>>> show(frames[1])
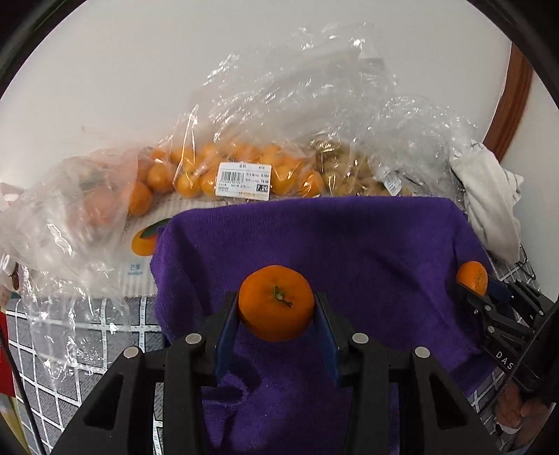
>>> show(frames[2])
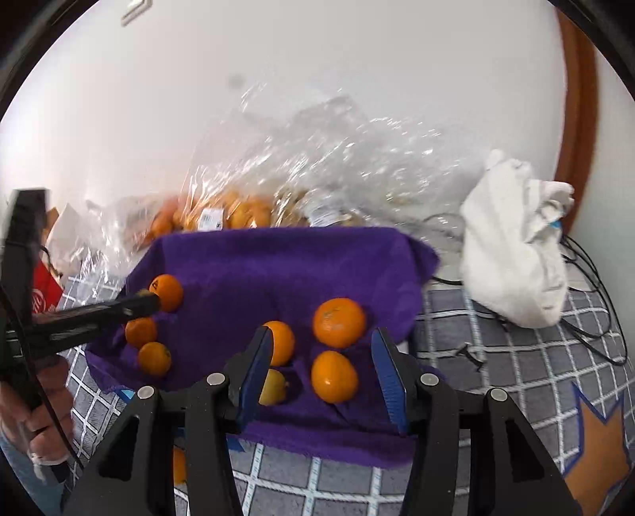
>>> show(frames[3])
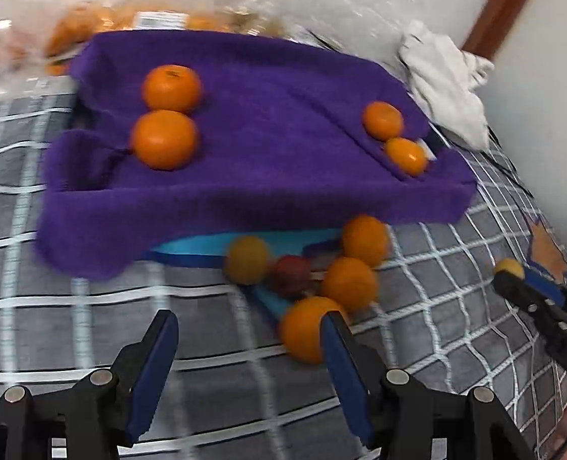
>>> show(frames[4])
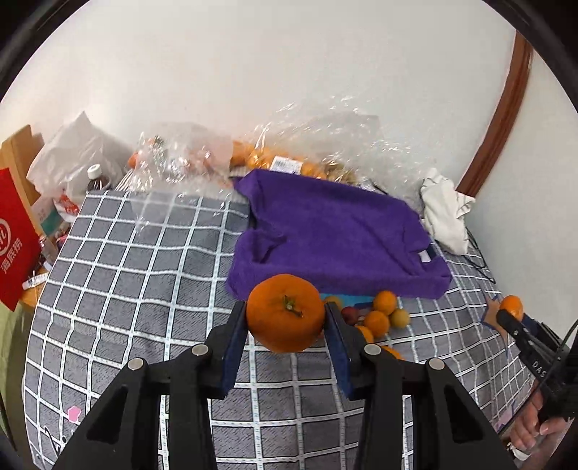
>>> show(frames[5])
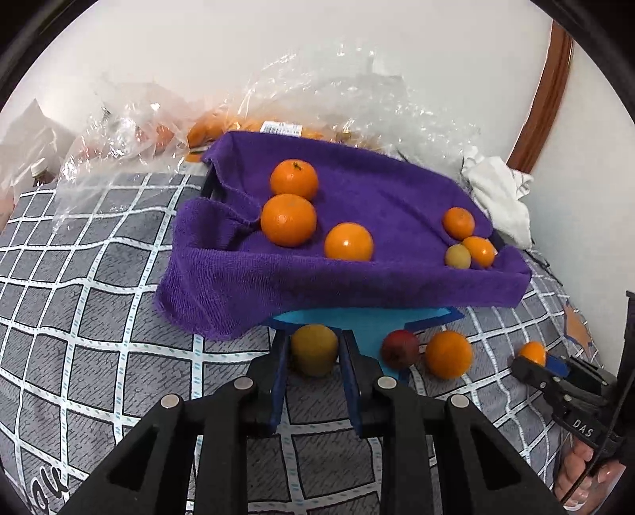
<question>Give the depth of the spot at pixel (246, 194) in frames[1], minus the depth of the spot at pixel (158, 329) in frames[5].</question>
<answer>10.4cm</answer>
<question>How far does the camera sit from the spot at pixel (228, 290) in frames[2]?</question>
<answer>25.6cm</answer>
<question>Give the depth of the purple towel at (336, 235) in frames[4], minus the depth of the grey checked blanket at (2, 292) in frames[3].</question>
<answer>23.2cm</answer>
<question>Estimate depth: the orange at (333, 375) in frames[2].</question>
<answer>15.2cm</answer>
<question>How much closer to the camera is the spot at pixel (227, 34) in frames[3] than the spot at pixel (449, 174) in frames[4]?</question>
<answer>29.8cm</answer>
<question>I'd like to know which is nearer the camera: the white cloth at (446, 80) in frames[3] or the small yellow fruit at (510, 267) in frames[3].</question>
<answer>the small yellow fruit</answer>
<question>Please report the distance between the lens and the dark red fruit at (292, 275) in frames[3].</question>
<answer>16.3cm</answer>
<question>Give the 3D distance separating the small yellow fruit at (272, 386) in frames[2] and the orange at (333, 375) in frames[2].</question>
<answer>4.4cm</answer>
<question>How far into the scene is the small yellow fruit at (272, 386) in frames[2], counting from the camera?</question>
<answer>15.6cm</answer>
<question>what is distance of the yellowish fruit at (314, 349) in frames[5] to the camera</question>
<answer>10.8cm</answer>
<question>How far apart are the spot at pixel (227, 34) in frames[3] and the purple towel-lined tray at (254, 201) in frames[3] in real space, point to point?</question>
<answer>20.7cm</answer>
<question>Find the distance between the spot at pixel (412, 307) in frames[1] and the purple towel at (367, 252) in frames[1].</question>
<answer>7.0cm</answer>
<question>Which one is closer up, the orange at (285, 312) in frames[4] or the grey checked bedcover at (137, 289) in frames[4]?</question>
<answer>the orange</answer>
